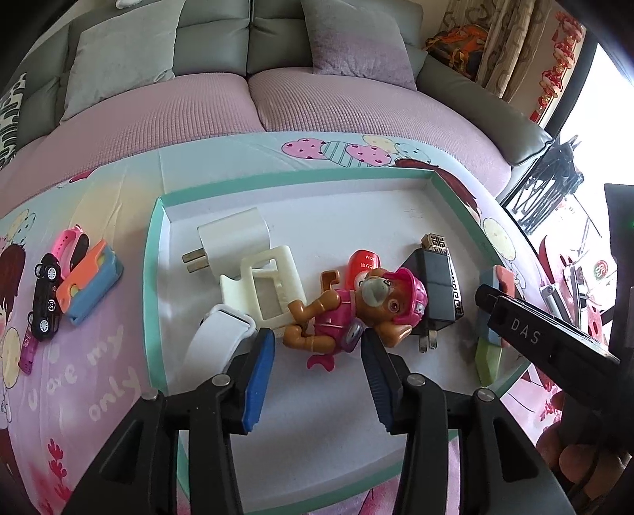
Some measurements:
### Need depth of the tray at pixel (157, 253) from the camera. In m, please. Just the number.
0.150

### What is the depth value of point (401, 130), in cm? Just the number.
40.1

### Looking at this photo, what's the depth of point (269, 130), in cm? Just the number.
36.6

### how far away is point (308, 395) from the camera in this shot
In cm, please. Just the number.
13.6

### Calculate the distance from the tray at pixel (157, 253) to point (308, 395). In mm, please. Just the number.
144

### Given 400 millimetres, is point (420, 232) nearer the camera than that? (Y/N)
Y

